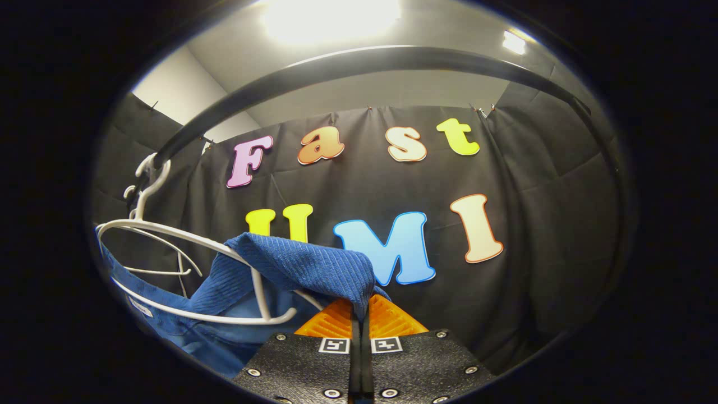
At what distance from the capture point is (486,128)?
743 millimetres

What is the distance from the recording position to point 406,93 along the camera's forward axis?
1843mm

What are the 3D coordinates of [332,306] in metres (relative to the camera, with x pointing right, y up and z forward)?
(-0.020, -0.080, 0.107)

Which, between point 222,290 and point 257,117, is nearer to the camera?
point 222,290

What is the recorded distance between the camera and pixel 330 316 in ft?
0.309

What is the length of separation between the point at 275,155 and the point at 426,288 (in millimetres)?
968

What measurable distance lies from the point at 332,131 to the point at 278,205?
1.605ft

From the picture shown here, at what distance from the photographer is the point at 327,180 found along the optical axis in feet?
2.423

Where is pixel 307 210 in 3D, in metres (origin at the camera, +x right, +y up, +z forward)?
(-0.212, -0.018, 0.700)

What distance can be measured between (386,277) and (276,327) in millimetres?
488

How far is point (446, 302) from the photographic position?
0.491 m

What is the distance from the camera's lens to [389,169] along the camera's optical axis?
29.09 inches

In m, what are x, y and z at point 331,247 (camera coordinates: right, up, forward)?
(-0.105, -0.170, 0.637)

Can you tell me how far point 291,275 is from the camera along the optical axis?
4.51 inches

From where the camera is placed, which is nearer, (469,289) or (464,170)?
(469,289)

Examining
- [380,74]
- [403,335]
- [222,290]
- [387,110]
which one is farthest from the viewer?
[380,74]

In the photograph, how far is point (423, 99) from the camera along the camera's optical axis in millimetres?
1880

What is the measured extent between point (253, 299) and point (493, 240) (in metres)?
0.747

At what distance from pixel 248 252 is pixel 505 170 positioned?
96.2cm

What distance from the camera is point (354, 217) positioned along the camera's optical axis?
2.211 feet

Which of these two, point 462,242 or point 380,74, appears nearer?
point 462,242

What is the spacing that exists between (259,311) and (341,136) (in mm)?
855

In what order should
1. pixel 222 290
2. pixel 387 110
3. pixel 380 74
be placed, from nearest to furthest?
pixel 222 290, pixel 387 110, pixel 380 74
